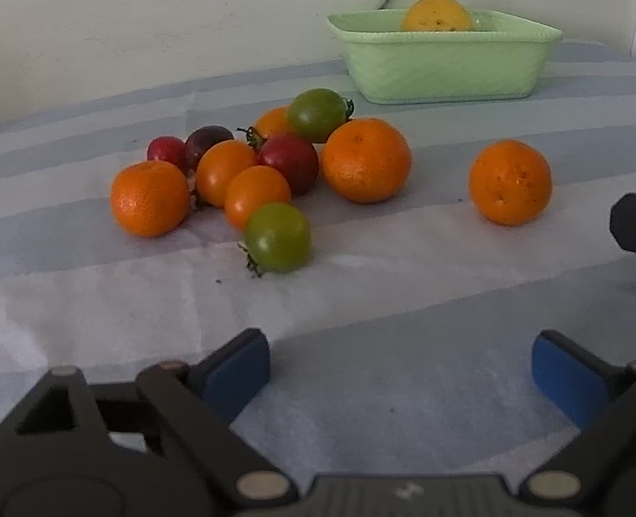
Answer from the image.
Operator: Let me know the depth of pixel (36, 71). Use cm. Format: JSON
Robot: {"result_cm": 41.7}
Operator: Can you see whether pixel (279, 438) or pixel (611, 12) is farther from the camera? Format: JSON
Robot: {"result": "pixel (611, 12)"}
Operator: Pixel (90, 170) — depth in cm? Format: JSON
Robot: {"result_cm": 29.0}
Operator: Next, the distance between pixel (611, 12) and pixel (36, 71). Use cm. Format: JSON
Robot: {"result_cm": 69.8}
Operator: Going by depth from the camera, is pixel (269, 201) the nearer one relative to pixel (514, 458)? Format: JSON
Robot: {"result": false}
Operator: Would you say pixel (187, 108) lies more than 50 cm from where the camera is? Format: JSON
Robot: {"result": false}
Operator: Estimate the real-world distance between pixel (187, 108) and pixel (90, 170). Use cm. Format: JSON
Robot: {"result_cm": 10.7}
Operator: Estimate the distance that separates pixel (279, 438) and pixel (514, 458). Use cm. Format: JSON
Robot: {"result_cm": 6.9}
